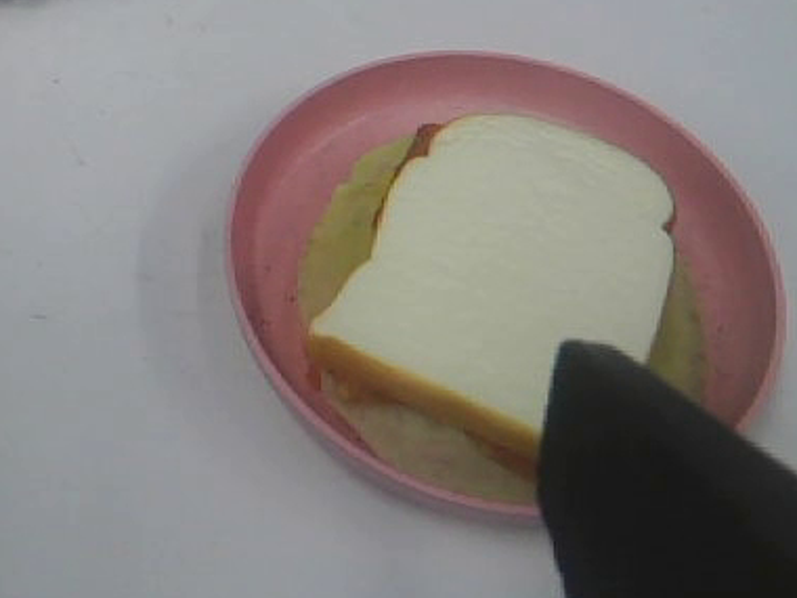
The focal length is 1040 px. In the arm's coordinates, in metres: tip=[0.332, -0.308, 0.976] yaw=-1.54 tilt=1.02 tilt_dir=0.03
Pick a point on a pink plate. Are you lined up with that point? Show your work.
Pink plate: pixel (282, 179)
Where the gripper would land if it went straight down: below the image
Gap right in the image ≈ 0.020 m
Gap up in the image ≈ 0.208 m
Image right, in the arm's axes = (cos(yaw), sin(yaw)) = (cos(-1.54), sin(-1.54)) = (0.031, -1.000)
Image up, in the arm's axes = (-sin(yaw), cos(yaw)) = (1.000, 0.031)
Move = gap right × image right + gap up × image up = 0.020 × (0.031, -1.000) + 0.208 × (1.000, 0.031) = (0.209, -0.014) m
Goal = tip + move = (0.332, -0.308) + (0.209, -0.014) = (0.541, -0.322) m
Length of the move = √(0.209² + (-0.014)²) = 0.209 m
Lined up (within 0.02 m)? 0.209 ≥ 0.02, so no
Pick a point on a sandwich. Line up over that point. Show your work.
Sandwich: pixel (500, 273)
Where the gripper would land if it went straight down: below the image
Gap right in the image ≈ 0.092 m
Gap up in the image ≈ 0.138 m
Image right, in the arm's axes = (cos(yaw), sin(yaw)) = (cos(-1.54), sin(-1.54)) = (0.031, -1.000)
Image up, in the arm's axes = (-sin(yaw), cos(yaw)) = (1.000, 0.031)
Move = gap right × image right + gap up × image up = 0.092 × (0.031, -1.000) + 0.138 × (1.000, 0.031) = (0.141, -0.088) m
Goal = tip + move = (0.332, -0.308) + (0.141, -0.088) = (0.473, -0.396) m
Length of the move = √(0.141² + (-0.088)²) = 0.166 m
Already lined up (within 0.02 m)? 0.166 ≥ 0.02, so no
